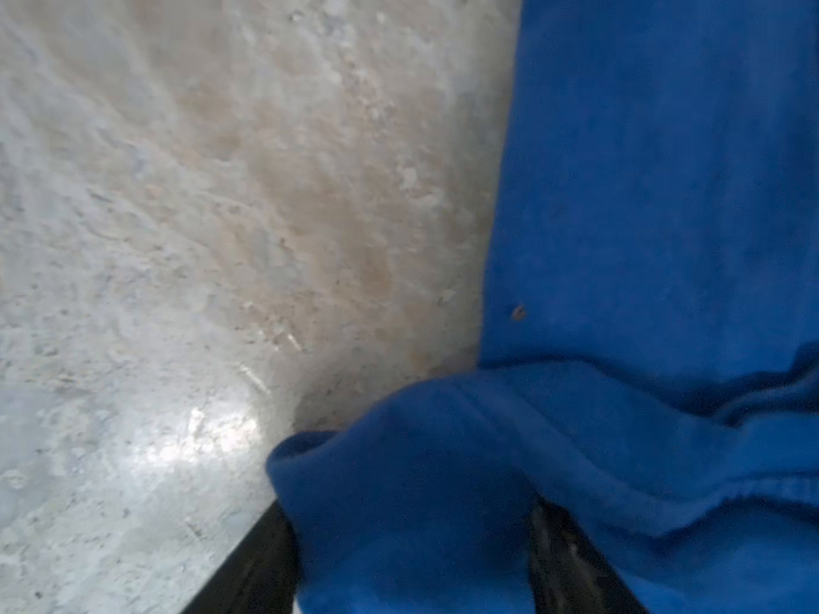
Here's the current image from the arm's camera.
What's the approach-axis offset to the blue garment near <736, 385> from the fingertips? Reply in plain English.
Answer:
9 mm from the fingertips.
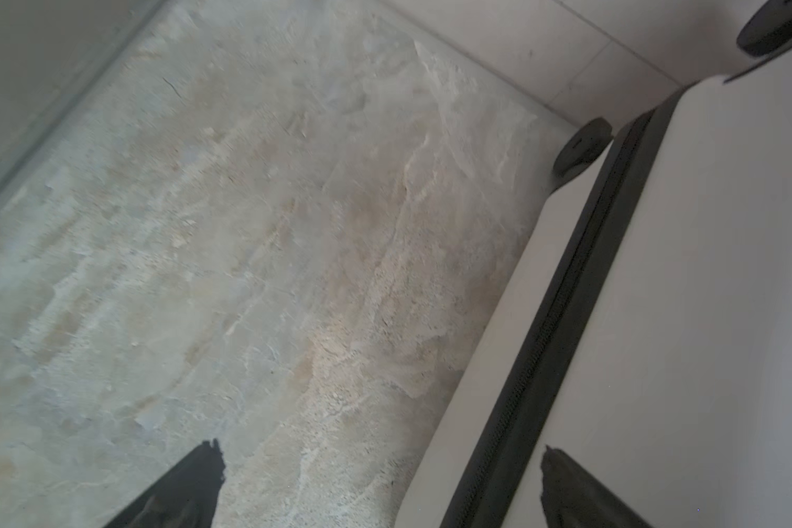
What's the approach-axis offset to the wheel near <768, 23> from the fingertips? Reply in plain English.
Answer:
190 mm from the fingertips.
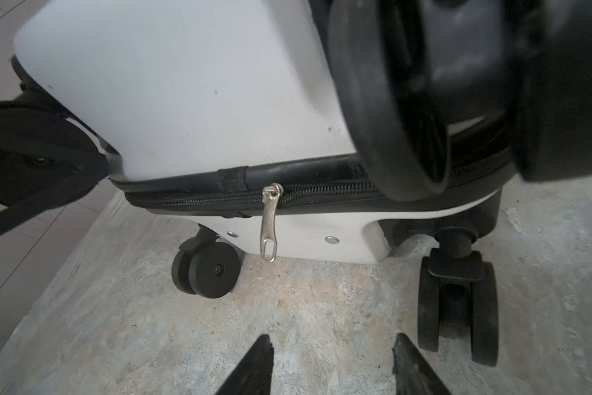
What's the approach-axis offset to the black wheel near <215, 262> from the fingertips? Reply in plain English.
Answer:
149 mm from the fingertips.
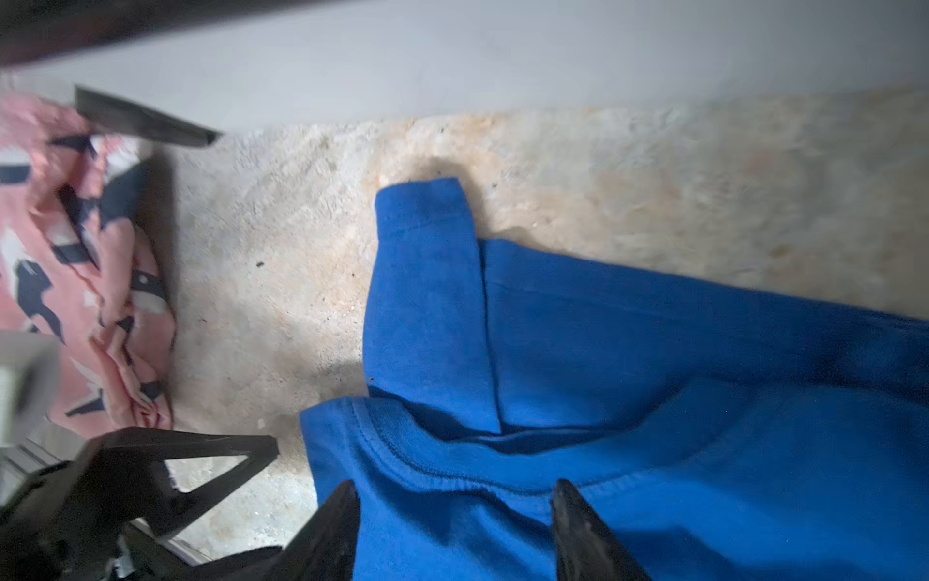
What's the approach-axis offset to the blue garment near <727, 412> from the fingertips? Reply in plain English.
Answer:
26 mm from the fingertips.
